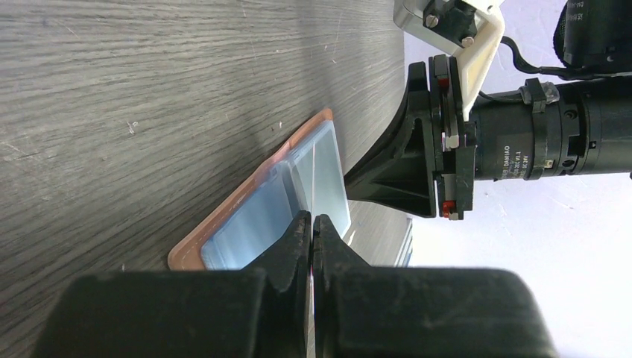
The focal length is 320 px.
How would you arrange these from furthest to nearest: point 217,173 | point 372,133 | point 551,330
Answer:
point 551,330, point 372,133, point 217,173

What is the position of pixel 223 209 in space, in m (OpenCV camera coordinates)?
(-0.042, 0.013, 0.147)

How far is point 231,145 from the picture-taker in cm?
15.4

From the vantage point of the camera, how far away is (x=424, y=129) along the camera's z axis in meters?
0.19

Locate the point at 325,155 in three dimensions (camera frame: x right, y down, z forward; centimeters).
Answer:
(0.7, -1.8, 22.3)

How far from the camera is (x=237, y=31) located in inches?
5.96

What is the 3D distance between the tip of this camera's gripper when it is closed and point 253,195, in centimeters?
3.3

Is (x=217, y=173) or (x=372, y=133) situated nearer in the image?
(x=217, y=173)

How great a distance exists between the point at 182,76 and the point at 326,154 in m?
0.12

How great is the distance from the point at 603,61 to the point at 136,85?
220mm

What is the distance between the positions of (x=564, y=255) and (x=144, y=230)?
0.65 m

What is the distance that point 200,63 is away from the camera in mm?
133

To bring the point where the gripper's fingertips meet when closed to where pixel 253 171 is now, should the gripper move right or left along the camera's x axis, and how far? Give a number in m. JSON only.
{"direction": "left", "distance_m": 0.031}

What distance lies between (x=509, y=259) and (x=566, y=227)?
0.358 ft

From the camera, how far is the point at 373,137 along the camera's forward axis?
36.6 centimetres

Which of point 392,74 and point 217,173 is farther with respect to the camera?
point 392,74

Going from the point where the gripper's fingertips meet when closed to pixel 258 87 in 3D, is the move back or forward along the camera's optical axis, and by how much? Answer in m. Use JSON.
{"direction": "forward", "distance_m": 0.020}

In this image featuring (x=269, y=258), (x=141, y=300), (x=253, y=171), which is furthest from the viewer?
(x=253, y=171)

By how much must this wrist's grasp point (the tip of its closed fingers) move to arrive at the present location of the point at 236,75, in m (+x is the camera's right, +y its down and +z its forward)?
(-0.035, -0.068, 0.004)

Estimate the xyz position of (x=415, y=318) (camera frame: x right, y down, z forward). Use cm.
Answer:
(1.0, 1.3, 3.1)

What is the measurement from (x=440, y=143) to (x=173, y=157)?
0.15 m

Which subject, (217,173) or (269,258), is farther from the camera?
(217,173)

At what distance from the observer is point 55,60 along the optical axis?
87 millimetres

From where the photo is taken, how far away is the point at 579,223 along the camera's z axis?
50.4 centimetres

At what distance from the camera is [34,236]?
85 mm

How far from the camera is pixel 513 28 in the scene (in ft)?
1.41
